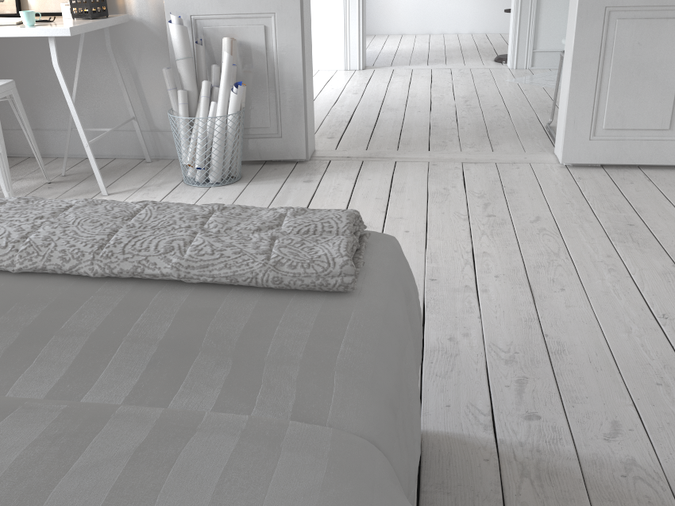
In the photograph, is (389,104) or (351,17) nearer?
(389,104)

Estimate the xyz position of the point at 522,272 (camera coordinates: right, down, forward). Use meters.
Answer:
(0.64, 0.07, 2.46)

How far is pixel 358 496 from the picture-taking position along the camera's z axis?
75cm

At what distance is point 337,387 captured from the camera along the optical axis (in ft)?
3.02

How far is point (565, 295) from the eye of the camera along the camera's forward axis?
230 cm

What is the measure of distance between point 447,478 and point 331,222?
2.11 feet

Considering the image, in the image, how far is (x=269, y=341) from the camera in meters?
1.01

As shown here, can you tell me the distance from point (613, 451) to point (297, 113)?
8.16 feet

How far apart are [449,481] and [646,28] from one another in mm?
2600

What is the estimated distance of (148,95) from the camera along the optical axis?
376 cm

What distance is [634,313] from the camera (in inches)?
86.0

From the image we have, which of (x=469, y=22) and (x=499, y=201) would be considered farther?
(x=469, y=22)

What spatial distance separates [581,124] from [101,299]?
9.59 ft

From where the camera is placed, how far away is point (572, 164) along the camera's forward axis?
3.60 m

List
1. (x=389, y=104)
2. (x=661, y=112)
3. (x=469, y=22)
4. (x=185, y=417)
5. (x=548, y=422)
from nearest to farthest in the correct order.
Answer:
(x=185, y=417) < (x=548, y=422) < (x=661, y=112) < (x=389, y=104) < (x=469, y=22)

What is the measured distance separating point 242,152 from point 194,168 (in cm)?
35

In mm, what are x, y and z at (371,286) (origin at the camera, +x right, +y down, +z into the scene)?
(57, 56, 1197)

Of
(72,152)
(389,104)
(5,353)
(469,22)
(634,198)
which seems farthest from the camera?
(469,22)

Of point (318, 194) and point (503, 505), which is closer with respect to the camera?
point (503, 505)

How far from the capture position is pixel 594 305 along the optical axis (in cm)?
223

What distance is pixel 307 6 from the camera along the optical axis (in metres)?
3.60

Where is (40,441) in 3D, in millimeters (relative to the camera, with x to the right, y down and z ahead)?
(-312, 198, 736)

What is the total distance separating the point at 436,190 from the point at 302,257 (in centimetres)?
223
